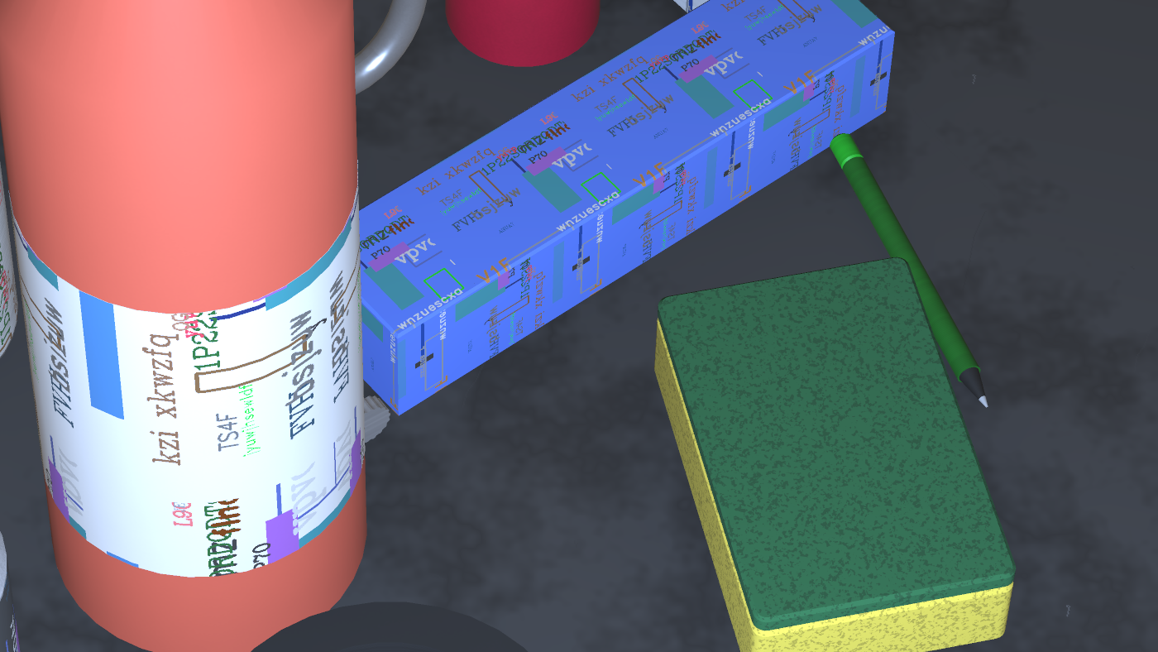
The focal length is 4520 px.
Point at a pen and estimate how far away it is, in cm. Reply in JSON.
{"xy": [906, 251], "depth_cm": 132.0}
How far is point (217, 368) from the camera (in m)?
1.134
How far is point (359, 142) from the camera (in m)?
1.350
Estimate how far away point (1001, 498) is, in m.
1.276
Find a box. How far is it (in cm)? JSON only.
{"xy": [605, 179], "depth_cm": 129.5}
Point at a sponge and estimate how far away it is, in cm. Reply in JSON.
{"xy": [832, 464], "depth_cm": 124.2}
